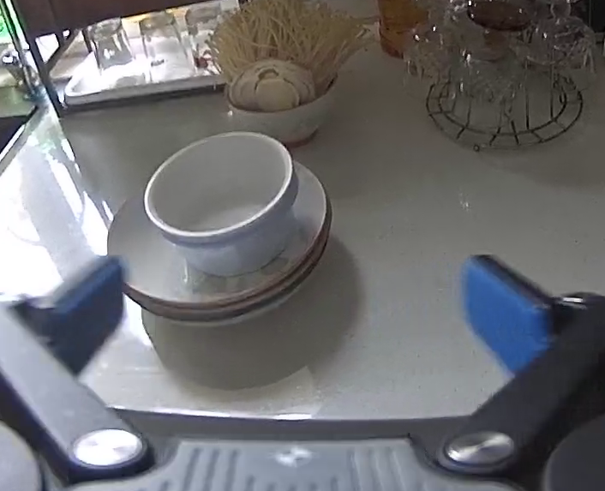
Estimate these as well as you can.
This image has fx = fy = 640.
Please determine how far apart pixel <56, 219> and pixel <435, 303> are.
A) 0.200 m
B) 0.397 m
C) 0.101 m
D) 0.788 m
B
Which has the larger distance to the camera, pixel <385, 190> or pixel <362, 356>?
A) pixel <385, 190>
B) pixel <362, 356>
A
Estimate depth: pixel <56, 219>.
A) 0.634 m
B) 0.329 m
A
Which has the larger depth value, pixel <272, 36> or pixel <435, 303>?
A) pixel <272, 36>
B) pixel <435, 303>
A
If you measured straight from pixel <272, 36> to pixel <584, 104> with a ruler, what would you get?
A) 0.197 m
B) 0.342 m
C) 0.114 m
B
